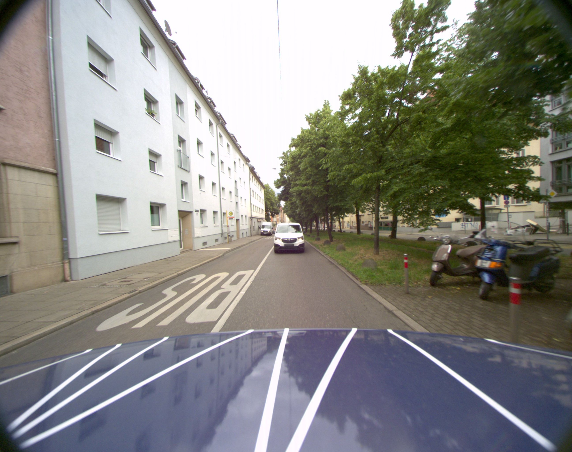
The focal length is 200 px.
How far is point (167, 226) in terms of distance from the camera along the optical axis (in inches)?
445

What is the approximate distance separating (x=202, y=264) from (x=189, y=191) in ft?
22.4

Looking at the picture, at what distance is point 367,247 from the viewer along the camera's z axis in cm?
1123

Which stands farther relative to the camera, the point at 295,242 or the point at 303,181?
the point at 303,181

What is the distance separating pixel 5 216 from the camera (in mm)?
5143

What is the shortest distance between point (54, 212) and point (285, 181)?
65.7 feet

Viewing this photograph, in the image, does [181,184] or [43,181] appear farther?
[181,184]

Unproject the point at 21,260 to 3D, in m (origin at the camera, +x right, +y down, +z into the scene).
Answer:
(-7.15, 0.85, 5.41)

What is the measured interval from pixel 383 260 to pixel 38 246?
36.3ft

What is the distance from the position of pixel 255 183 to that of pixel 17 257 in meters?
37.1

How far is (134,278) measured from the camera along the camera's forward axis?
7.12 m

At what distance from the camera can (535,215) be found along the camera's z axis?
2668cm

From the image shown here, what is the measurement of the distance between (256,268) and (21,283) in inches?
255

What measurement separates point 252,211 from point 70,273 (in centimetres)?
2876

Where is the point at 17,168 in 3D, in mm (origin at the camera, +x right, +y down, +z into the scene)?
(-7194, -1604, 5367)

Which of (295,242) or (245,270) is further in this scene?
(295,242)

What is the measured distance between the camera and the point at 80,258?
6.54 m

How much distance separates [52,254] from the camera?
6.13m

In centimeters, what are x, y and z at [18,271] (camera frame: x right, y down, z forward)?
(-716, 116, 535)

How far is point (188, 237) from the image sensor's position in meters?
14.2

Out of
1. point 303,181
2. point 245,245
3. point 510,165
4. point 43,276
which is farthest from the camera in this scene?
point 245,245

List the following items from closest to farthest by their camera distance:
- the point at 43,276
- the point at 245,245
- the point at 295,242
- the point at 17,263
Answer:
the point at 17,263 < the point at 43,276 < the point at 295,242 < the point at 245,245

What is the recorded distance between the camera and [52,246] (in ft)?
20.2
